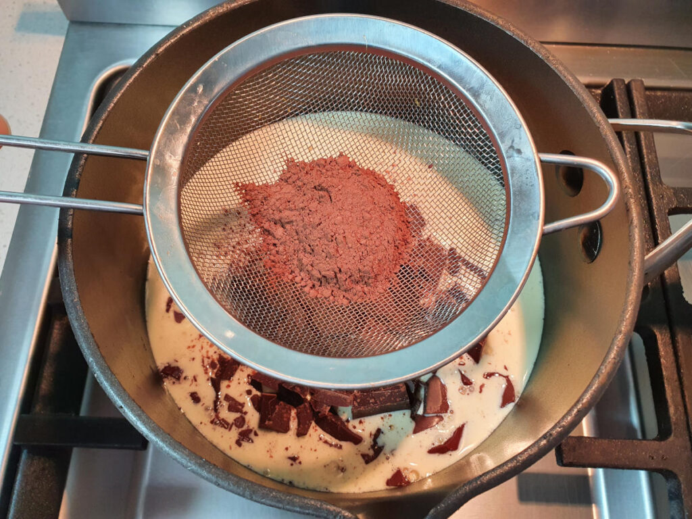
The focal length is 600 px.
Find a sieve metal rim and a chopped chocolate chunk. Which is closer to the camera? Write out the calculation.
Sieve metal rim: at (363, 39), depth ≈ 21.9 cm
Chopped chocolate chunk: at (380, 401), depth ≈ 24.2 cm
Comparison: 21.9 < 24.2
Closer to the camera: sieve metal rim
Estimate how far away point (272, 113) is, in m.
0.264
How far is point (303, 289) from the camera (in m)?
0.234
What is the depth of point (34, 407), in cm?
23.5
